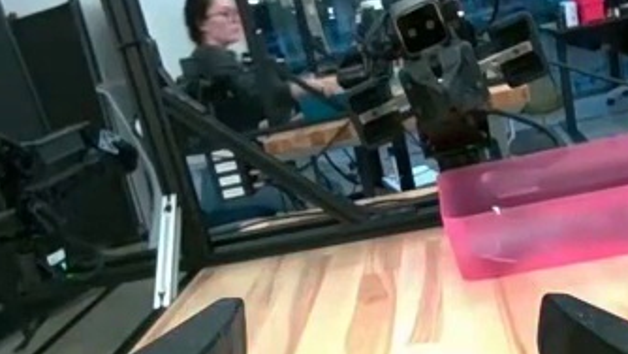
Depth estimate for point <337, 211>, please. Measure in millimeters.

Approximately 776 mm.

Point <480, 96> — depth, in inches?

Its depth is about 21.6 in.

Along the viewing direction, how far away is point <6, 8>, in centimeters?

That's 371.6 cm.

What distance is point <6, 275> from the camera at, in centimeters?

Approximately 90.3 cm.

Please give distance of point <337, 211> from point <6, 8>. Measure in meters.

I get 3.595 m.

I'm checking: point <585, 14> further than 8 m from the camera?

No

